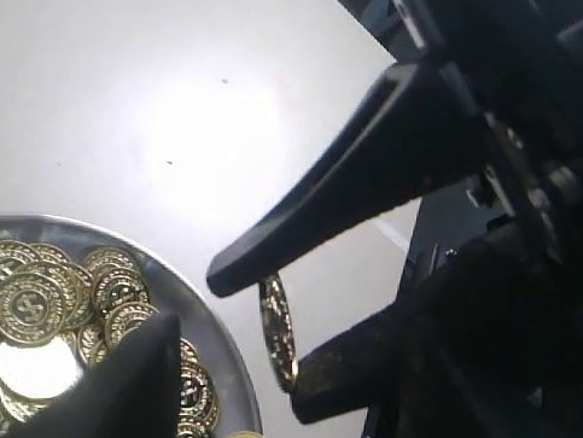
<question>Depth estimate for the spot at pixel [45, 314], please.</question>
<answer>That's 28.0 cm.</answer>
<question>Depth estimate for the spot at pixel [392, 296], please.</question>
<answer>That's 48.4 cm.</answer>
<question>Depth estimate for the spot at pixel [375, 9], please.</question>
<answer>That's 178.9 cm.</answer>
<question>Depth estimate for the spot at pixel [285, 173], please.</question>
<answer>That's 49.4 cm.</answer>
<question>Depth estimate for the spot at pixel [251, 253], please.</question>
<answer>That's 15.4 cm.</answer>
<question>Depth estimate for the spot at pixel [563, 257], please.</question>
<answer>That's 14.2 cm.</answer>
